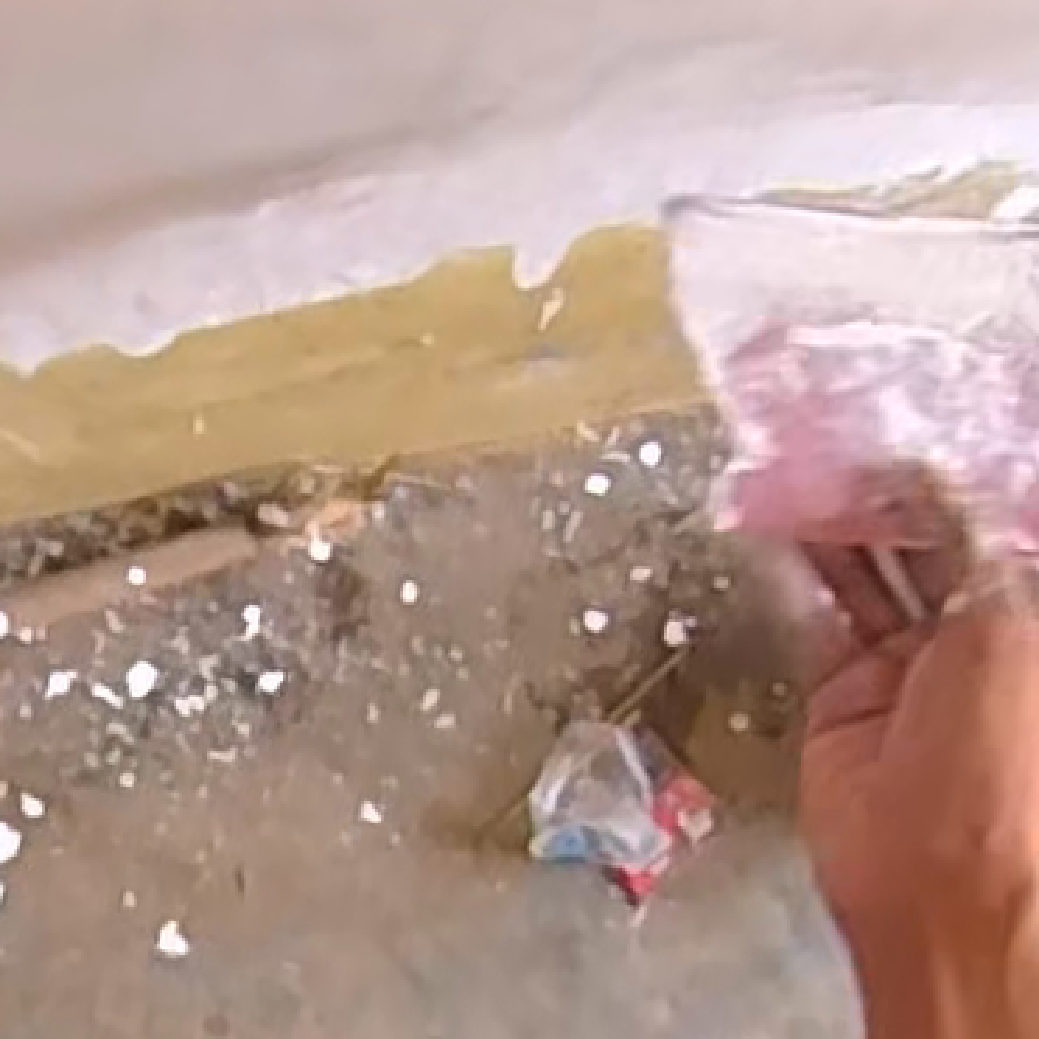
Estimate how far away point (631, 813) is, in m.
1.338
